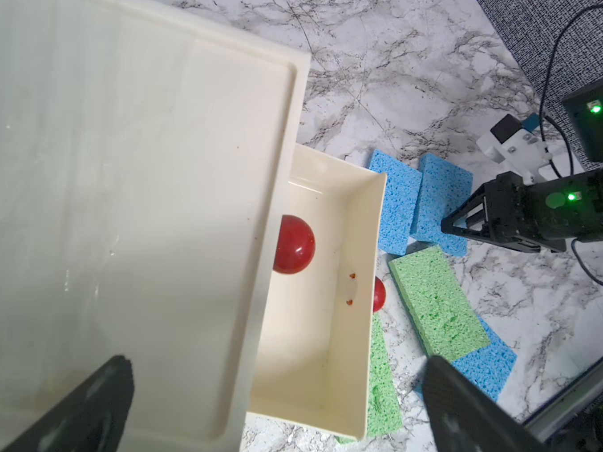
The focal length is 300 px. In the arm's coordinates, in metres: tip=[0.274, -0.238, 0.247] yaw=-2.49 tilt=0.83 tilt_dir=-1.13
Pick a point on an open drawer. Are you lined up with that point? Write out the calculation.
Open drawer: pixel (315, 345)
Spot straight below the gripper: (261, 361)
Gap right in the picture ≈ 0.092 m
Gap up in the picture ≈ -0.012 m, after correcting for the viewing angle (in raw pixels, the point is above the landing spot)
Picture right, in the arm's axes = (cos(yaw), sin(yaw)) = (cos(-2.49), sin(-2.49)) = (-0.795, -0.606)
Picture up, in the arm's axes = (-sin(yaw), cos(yaw)) = (0.606, -0.795)
Move = gap right · picture right + gap up · picture up = 0.092 · (-0.795, -0.606) + (-0.012) · (0.606, -0.795) = (-0.080, -0.046) m
Target = tip + move = (0.274, -0.238) + (-0.080, -0.046) = (0.194, -0.284) m
Distance to move = √((-0.080)² + (-0.046)²) = 0.092 m
Lined up (within 0.02 m)? 0.092 ≥ 0.02, so no
